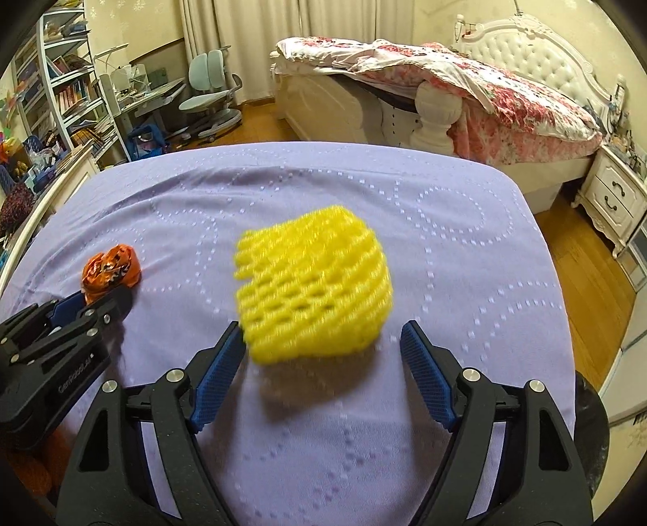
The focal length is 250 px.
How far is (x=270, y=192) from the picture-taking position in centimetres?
20.3

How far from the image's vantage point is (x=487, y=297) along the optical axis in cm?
12.4

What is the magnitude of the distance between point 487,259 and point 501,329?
0.050m

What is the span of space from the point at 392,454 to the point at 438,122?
499 millimetres

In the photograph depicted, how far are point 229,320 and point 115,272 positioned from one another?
0.095 m

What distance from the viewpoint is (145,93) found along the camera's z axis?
1380 millimetres

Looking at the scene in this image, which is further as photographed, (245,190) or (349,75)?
(349,75)

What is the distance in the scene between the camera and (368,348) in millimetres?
116

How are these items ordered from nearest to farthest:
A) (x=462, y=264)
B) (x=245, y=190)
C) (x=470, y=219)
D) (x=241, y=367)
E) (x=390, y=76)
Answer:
(x=241, y=367) → (x=462, y=264) → (x=470, y=219) → (x=245, y=190) → (x=390, y=76)

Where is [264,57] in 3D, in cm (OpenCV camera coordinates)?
(-60.8, -205.1, 182.7)

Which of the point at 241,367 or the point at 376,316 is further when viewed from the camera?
the point at 241,367

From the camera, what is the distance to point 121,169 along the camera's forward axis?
1.064 ft

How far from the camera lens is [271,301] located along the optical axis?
84 mm

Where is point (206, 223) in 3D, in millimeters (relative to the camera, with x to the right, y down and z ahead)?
(-97, -31, 186)

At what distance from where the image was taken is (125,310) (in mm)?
130

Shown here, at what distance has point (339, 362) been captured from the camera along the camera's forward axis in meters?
0.113

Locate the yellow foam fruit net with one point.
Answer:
(313, 283)

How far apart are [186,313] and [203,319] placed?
0.56 inches
